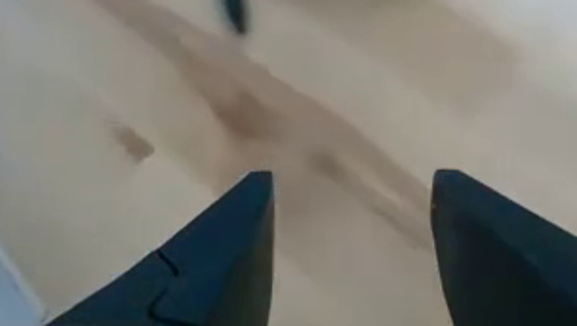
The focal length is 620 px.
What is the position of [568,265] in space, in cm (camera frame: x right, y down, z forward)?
(3.2, 1.2, 7.1)

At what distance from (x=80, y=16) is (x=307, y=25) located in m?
0.108

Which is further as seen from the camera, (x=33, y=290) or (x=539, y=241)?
(x=33, y=290)

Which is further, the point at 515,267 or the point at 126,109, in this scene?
the point at 126,109

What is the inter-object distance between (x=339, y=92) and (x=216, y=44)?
2.41 inches

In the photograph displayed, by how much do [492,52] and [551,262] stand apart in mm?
210

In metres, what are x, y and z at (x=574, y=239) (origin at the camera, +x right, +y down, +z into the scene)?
(0.037, 0.010, 0.079)

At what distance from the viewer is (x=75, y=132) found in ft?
0.886

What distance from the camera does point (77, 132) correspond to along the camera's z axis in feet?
0.885

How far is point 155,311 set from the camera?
62 millimetres

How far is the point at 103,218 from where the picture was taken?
10.06 inches

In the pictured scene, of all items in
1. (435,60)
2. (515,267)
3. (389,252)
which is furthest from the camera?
(435,60)

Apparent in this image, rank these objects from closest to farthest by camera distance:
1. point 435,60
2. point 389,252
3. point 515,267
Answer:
point 515,267 → point 389,252 → point 435,60

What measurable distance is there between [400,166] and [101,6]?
0.159 metres

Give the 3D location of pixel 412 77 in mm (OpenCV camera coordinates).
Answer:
(54, -37, 264)

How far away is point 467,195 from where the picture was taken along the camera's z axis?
94 millimetres

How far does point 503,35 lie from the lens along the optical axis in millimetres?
267

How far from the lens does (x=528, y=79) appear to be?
258mm

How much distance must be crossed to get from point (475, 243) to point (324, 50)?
0.196 metres

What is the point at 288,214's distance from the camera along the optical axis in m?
0.249

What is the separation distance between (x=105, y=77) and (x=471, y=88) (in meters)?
0.161

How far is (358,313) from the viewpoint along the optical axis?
23.4 centimetres
